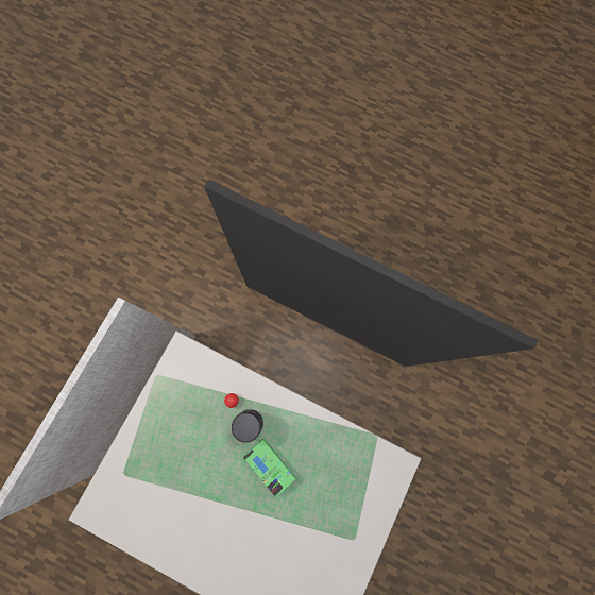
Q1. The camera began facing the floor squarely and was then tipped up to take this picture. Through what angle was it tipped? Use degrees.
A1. 11

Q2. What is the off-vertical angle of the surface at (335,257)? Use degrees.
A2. 0

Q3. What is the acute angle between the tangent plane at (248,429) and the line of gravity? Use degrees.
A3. 90

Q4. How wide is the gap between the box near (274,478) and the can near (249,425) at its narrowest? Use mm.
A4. 17

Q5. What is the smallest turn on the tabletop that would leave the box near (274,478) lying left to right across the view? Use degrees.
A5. 49

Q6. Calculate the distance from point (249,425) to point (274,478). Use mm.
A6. 170

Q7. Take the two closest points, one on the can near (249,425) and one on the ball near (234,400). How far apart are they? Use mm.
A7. 22

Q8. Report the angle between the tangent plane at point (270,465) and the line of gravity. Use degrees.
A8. 90

